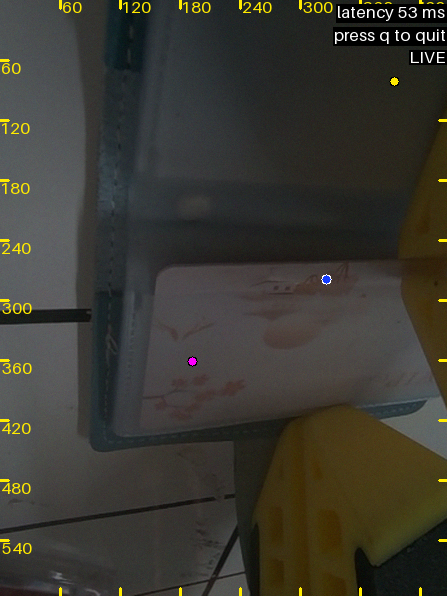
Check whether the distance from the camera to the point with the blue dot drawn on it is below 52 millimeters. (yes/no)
No.
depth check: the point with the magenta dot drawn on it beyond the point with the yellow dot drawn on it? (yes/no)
Yes.
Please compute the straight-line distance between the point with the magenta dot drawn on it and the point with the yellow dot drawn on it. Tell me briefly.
About 62 millimeters, straight-line.
